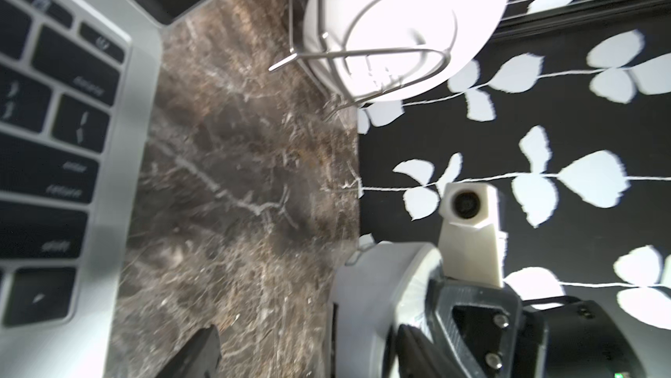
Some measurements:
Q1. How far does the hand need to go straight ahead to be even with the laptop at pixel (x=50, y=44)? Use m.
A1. Approx. 0.038m

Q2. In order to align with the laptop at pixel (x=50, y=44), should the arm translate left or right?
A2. Left

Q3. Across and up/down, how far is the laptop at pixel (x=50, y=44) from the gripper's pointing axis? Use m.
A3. Left: 0.087m and up: 0.088m

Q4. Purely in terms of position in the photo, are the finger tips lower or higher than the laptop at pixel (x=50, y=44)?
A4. Lower

